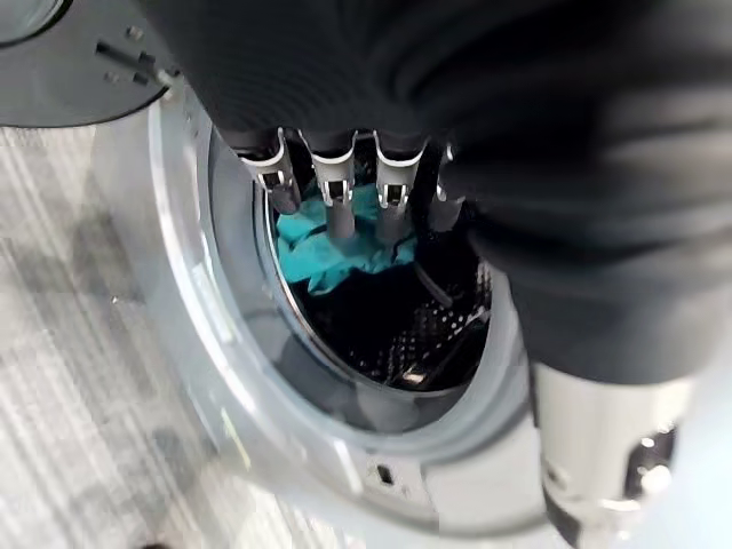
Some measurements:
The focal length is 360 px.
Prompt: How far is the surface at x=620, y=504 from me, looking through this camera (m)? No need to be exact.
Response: The depth is 0.08 metres.

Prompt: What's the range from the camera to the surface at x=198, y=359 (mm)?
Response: 463 millimetres, roughly.

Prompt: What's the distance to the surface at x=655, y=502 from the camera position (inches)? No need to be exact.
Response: Estimated at 6 inches.

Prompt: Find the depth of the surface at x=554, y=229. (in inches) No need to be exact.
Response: Estimated at 2 inches.

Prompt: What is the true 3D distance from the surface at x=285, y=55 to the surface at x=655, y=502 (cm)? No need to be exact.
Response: Close to 22 centimetres.

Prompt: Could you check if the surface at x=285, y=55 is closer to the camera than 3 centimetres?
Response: No.

